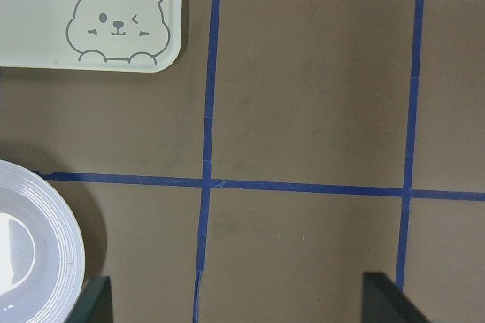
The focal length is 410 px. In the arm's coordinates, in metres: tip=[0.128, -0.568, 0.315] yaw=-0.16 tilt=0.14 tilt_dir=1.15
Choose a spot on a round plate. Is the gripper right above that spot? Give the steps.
Round plate: at (2, 246)
Going straight down, the gripper lands at: (205, 192)
Offset right in the picture ≈ -0.233 m
Offset up in the picture ≈ -0.057 m
Picture right, in the arm's axes = (cos(yaw), sin(yaw)) = (cos(-0.16), sin(-0.16)) = (0.987, -0.159)
Picture up, in the arm's axes = (-sin(yaw), cos(yaw)) = (0.159, 0.987)
Move = offset right · picture right + offset up · picture up = -0.233 · (0.987, -0.159) + (-0.057) · (0.159, 0.987) = (-0.239, -0.019) m
New position = tip + move = (0.128, -0.568) + (-0.239, -0.019) = (-0.111, -0.587) m
Length of the move = √((-0.239)² + (-0.019)²) = 0.240 m
Lined up (within 0.02 m)? 0.240 ≥ 0.02, so no
